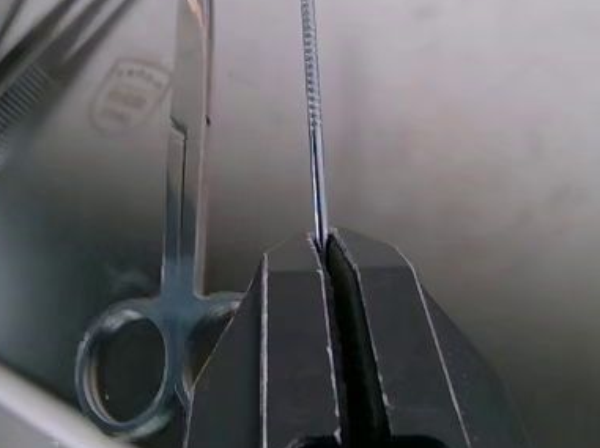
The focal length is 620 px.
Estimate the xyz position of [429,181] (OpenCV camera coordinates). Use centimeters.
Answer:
(2.6, -0.9, 12.7)

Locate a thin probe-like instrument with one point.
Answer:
(306, 27)

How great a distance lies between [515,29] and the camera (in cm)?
13.9

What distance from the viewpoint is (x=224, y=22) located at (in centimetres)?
15.6

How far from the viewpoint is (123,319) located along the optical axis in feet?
0.41

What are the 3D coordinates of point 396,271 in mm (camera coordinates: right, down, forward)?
(12, 6, 79)

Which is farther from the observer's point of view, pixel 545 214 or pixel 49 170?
pixel 49 170

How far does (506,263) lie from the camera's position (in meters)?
0.12

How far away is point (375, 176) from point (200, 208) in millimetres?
38

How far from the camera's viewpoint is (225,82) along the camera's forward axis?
5.80 inches

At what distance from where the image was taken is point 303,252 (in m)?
0.08

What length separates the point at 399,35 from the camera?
14.3 cm

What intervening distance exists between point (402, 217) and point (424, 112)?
0.083ft

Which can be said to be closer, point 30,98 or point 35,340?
point 35,340

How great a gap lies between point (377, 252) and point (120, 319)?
0.212 ft

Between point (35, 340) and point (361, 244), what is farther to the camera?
point (35, 340)

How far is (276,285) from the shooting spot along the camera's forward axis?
75 millimetres
